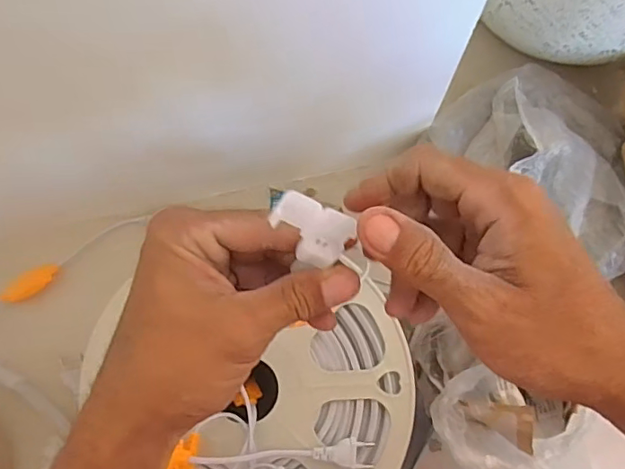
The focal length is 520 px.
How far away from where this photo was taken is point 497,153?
1.862ft

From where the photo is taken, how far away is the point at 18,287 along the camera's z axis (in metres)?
0.549

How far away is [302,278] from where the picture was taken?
25.4cm

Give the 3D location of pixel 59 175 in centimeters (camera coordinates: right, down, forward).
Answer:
(-35.0, -8.1, 72.9)

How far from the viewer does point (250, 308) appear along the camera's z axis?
241 millimetres

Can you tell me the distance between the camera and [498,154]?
567 millimetres

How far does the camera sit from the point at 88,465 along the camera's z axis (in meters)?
0.217

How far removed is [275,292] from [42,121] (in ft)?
1.965

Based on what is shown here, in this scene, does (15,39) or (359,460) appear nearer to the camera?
(359,460)

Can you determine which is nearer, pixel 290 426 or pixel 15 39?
pixel 290 426

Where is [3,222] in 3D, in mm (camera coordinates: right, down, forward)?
(-407, -15, 691)

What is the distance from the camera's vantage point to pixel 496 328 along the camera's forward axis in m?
0.214

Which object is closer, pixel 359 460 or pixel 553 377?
pixel 553 377

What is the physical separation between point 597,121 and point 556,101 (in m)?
0.049

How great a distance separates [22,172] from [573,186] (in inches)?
26.59

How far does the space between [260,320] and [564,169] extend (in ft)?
1.335

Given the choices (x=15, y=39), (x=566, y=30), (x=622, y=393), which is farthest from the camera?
(x=15, y=39)

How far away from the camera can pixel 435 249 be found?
0.229 meters

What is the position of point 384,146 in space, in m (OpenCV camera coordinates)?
(0.080, -0.097, 0.587)

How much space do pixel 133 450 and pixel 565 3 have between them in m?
0.506

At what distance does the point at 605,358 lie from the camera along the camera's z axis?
20.8 centimetres

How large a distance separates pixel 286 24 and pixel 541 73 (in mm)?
290

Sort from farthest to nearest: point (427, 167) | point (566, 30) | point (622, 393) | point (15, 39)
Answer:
point (15, 39)
point (566, 30)
point (427, 167)
point (622, 393)
